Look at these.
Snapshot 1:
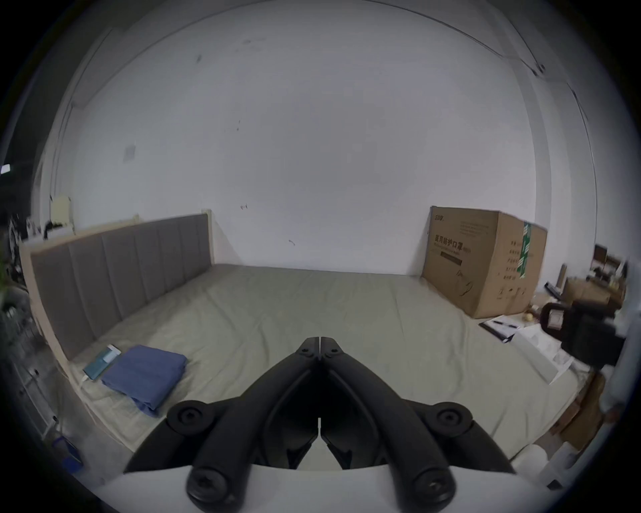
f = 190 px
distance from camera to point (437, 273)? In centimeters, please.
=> 103.0 centimetres.
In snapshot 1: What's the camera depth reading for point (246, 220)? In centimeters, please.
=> 117.9 centimetres.
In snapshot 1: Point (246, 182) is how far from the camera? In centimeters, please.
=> 111.2 centimetres.
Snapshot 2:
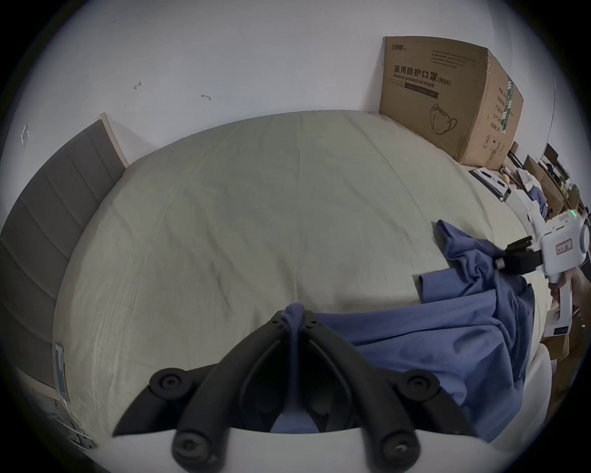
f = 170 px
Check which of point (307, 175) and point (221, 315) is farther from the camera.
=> Point (307, 175).
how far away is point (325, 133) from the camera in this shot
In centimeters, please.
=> 48.7 centimetres.
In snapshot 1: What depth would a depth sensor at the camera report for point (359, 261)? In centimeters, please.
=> 122.6 centimetres.
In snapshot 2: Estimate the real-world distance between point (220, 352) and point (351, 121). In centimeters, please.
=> 80.6 centimetres.
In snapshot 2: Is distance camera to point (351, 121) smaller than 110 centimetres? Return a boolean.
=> True
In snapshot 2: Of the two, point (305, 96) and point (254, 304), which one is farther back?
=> Point (305, 96).
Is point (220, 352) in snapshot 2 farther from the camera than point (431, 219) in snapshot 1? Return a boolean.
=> False
